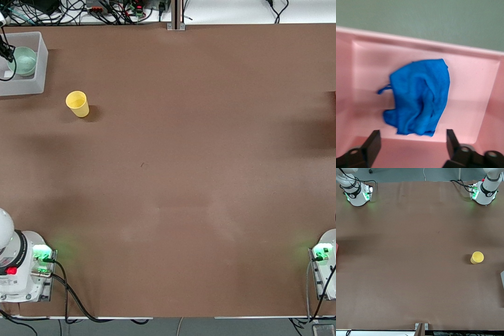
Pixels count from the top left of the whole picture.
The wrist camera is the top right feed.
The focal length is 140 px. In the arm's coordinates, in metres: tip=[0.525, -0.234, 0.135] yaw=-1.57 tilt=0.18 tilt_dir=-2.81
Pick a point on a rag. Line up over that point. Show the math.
Rag: pixel (419, 96)
Where the gripper would land: (412, 99)
Offset right in the picture ≈ 0.012 m
Offset up in the picture ≈ 0.006 m
Picture right, in the arm's axes = (cos(yaw), sin(yaw)) = (cos(-1.57), sin(-1.57)) = (0.001, -1.000)
Picture up, in the arm's axes = (-sin(yaw), cos(yaw)) = (1.000, 0.001)
Move = offset right × picture right + offset up × picture up = 0.012 × (0.001, -1.000) + 0.006 × (1.000, 0.001) = (0.006, -0.012) m
Target = tip + move = (0.525, -0.234) + (0.006, -0.012) = (0.531, -0.246) m
Length of the move = √(0.006² + (-0.012)²) = 0.013 m
Lined up before moving (within 0.02 m)? 0.013 < 0.02, so yes
